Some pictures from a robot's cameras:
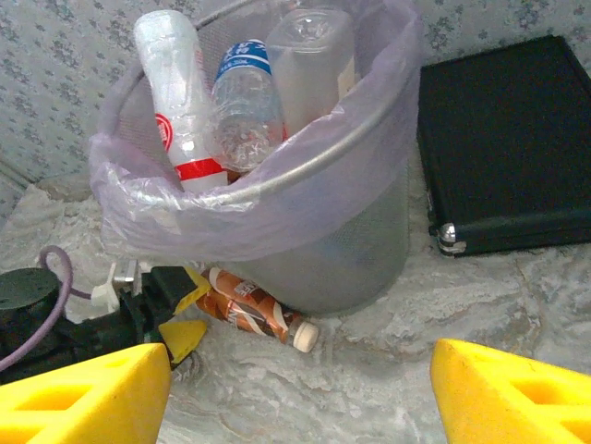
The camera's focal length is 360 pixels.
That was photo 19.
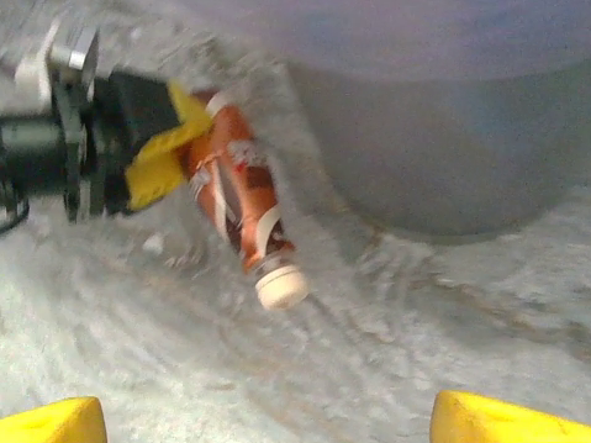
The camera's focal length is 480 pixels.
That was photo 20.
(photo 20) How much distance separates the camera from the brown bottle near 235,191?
Roughly 12.3 inches.
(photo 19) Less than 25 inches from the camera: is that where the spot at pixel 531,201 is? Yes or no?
yes
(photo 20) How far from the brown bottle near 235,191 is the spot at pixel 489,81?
It's about 6.5 inches.
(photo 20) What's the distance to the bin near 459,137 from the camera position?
Estimated at 9.8 inches.
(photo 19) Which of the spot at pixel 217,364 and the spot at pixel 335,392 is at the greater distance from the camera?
The spot at pixel 217,364 is further.
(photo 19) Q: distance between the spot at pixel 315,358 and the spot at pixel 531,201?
Best guess: 11.5 inches.
